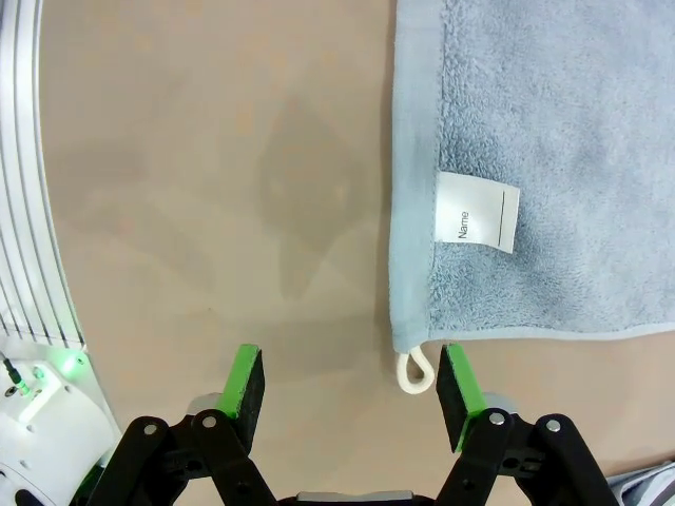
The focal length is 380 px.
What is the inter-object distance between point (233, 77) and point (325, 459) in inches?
8.56

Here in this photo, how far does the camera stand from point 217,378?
19.3 centimetres

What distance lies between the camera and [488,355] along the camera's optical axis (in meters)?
0.186

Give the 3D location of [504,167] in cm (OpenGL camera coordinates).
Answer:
(6.8, 3.8, -14.5)

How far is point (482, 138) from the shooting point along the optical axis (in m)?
0.140

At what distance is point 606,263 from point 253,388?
0.571 ft

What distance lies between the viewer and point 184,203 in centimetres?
15.4

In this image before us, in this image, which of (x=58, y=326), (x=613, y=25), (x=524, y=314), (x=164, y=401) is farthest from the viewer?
(x=58, y=326)

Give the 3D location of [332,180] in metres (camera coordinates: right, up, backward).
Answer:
(-0.003, 0.032, -0.150)

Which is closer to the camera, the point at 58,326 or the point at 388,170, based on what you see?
the point at 388,170

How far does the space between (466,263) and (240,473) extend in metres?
0.126

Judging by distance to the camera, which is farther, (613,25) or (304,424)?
(304,424)

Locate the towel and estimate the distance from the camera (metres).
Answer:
[548, 158], 0.142 metres

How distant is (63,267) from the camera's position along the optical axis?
0.167 metres

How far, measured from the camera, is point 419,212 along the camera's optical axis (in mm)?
154

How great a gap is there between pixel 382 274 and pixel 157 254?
0.338ft

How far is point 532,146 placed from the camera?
0.141 meters

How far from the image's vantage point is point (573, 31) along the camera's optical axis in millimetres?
119
